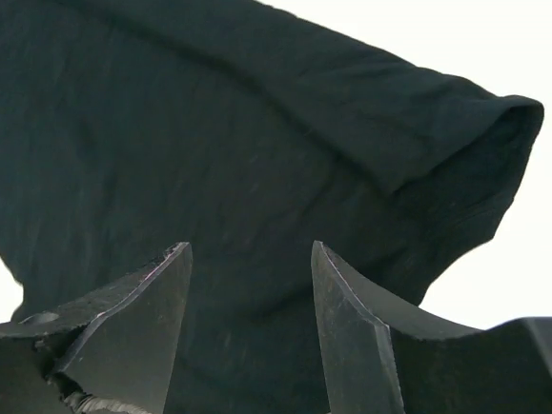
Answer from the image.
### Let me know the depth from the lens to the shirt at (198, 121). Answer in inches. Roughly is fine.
14 in.

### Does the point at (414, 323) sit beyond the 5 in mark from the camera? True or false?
False.

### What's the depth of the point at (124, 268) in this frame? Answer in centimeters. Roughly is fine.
34 cm.

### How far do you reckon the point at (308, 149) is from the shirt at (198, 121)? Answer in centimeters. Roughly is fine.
11 cm.

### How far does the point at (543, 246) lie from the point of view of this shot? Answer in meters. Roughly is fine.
0.27 m.

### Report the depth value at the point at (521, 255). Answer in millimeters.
275 mm.

